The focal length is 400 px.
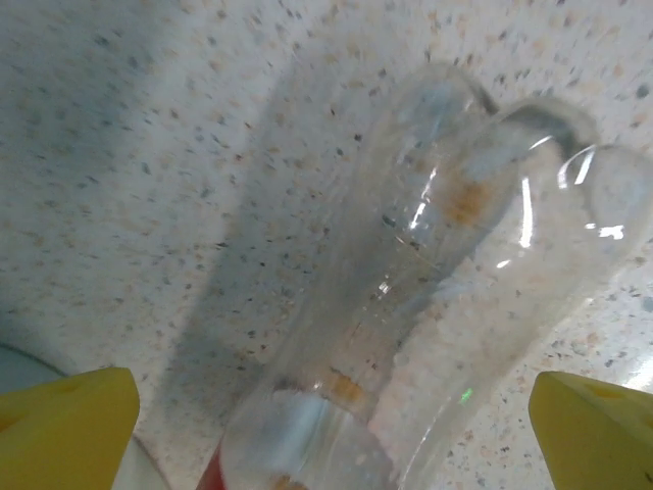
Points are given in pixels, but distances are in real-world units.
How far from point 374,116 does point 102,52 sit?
0.331 ft

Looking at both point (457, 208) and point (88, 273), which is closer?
point (457, 208)

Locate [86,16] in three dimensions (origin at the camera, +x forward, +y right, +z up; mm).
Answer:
(139, -85, 80)

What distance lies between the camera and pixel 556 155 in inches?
4.55

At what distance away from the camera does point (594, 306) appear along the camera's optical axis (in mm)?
123

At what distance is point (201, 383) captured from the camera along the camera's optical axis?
0.166m

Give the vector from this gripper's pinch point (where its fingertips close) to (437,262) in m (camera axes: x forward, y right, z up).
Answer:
(0.038, 0.035, 0.028)

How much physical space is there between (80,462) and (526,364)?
12.8cm

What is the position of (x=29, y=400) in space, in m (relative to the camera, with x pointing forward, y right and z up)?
(0.072, -0.055, -0.029)

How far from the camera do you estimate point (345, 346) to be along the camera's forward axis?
0.481 feet

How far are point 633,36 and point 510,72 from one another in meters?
0.030

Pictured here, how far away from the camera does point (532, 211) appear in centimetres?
12.1

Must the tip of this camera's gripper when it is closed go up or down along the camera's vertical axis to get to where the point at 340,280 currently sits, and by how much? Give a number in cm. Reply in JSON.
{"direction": "up", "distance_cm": 2.2}

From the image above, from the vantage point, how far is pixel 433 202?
0.127m

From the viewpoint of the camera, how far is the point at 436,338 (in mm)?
138

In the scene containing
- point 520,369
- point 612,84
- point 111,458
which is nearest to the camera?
point 111,458

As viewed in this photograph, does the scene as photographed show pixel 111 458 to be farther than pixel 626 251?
No

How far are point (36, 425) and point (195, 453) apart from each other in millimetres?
131

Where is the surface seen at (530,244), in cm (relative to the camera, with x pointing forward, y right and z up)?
(12.3, 6.4, 0.0)

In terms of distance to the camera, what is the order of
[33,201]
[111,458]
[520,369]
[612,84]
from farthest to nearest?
[33,201] > [520,369] > [612,84] > [111,458]

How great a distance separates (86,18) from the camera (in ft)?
0.456

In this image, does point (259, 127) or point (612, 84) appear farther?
point (259, 127)

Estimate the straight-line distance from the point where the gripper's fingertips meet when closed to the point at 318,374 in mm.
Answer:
61

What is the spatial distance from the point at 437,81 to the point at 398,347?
0.089 metres

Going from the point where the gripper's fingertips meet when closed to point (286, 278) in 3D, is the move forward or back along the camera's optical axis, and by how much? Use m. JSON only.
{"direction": "forward", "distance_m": 0.052}

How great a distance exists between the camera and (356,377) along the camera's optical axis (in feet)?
0.488

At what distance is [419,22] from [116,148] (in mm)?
115
